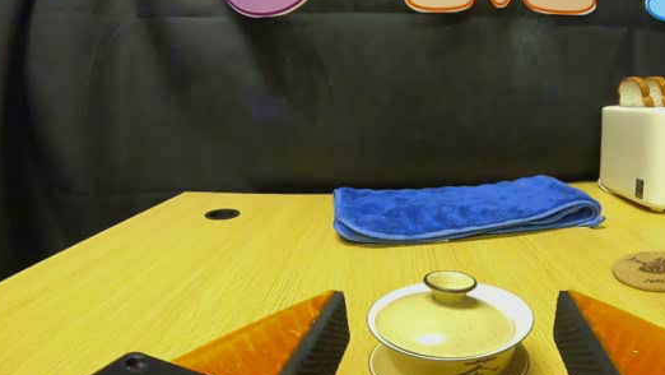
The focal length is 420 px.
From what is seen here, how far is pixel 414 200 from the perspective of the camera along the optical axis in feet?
1.755

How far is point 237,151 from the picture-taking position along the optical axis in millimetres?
724

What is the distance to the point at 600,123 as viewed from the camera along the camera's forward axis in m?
0.584

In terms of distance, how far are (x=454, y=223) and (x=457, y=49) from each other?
13.06 inches

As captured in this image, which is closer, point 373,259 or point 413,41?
point 373,259

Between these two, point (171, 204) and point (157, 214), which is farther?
point (171, 204)

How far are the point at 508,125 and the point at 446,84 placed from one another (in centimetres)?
13.3

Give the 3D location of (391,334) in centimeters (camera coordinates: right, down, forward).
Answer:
(2.4, 8.2, 18.8)

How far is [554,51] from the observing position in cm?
55.8

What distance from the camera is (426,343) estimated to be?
177 millimetres

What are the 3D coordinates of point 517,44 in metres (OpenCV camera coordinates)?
(0.292, -0.262, 0.568)

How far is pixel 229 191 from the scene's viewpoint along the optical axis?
29.79 inches

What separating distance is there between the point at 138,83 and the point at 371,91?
0.436 m

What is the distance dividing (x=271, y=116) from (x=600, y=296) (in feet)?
1.906

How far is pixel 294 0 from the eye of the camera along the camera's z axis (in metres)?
0.593

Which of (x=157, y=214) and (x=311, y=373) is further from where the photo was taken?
(x=157, y=214)

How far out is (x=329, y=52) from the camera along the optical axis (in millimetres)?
635

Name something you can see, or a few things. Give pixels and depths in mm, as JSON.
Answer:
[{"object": "blue towel", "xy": [463, 205], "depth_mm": 488}, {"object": "lidded teacup", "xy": [451, 327], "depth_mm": 181}]
